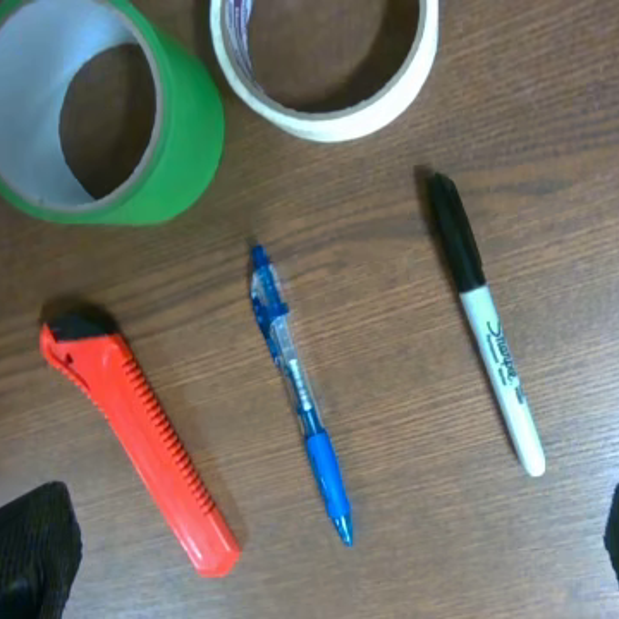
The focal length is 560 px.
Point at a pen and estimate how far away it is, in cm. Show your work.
Position in the image: (270, 308)
Opposite edges: (251, 254), (351, 543)
Size in the image = sqrt((351 - 251)**2 + (543 - 254)**2) = 306 px
Real size ~ 14.1 cm
Depth = focal length * real size / size in the image = 560 * 14.1 / 306 = 25.8 cm
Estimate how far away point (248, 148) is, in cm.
25.2
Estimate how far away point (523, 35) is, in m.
0.228
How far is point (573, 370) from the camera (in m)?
0.240
